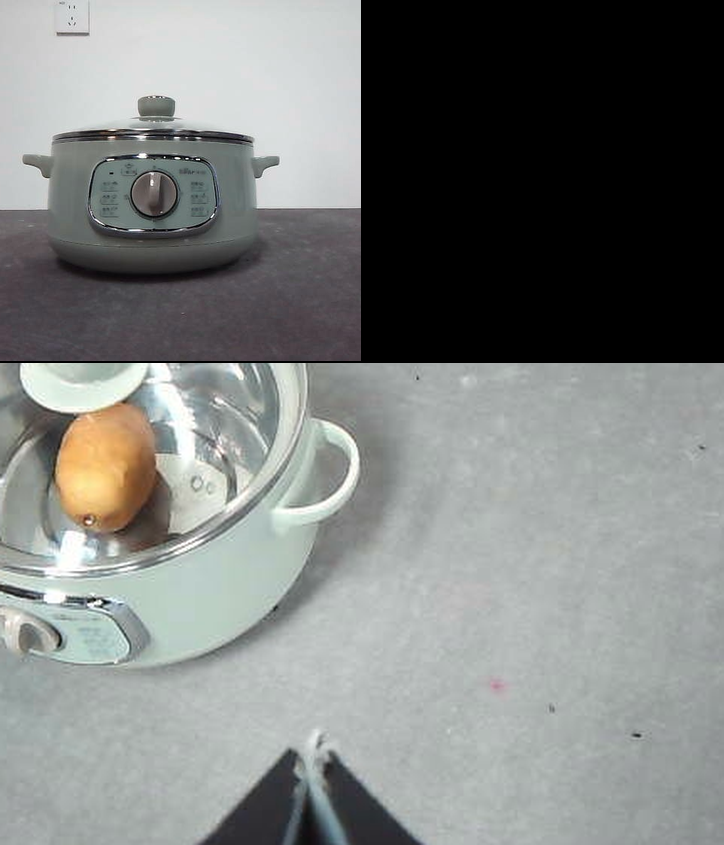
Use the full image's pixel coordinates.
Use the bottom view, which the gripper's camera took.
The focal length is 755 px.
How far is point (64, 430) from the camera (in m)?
0.504
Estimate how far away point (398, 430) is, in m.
0.595
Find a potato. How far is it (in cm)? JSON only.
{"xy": [105, 469], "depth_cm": 45.1}
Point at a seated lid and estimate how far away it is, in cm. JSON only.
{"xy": [74, 367], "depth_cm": 41.2}
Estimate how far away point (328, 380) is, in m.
0.620
